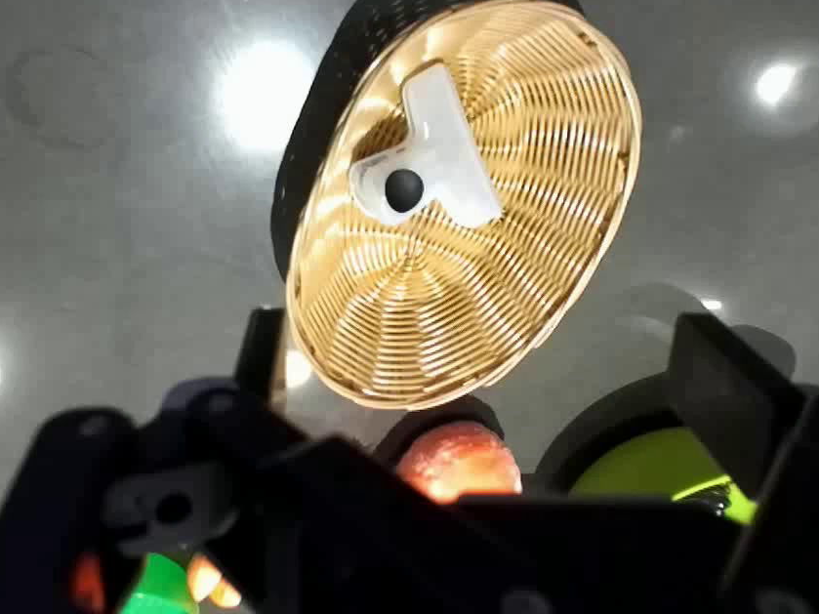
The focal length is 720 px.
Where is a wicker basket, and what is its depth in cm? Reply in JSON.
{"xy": [429, 298], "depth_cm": 44.1}
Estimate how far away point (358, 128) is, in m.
0.369
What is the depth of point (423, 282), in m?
0.439
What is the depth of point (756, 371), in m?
0.130
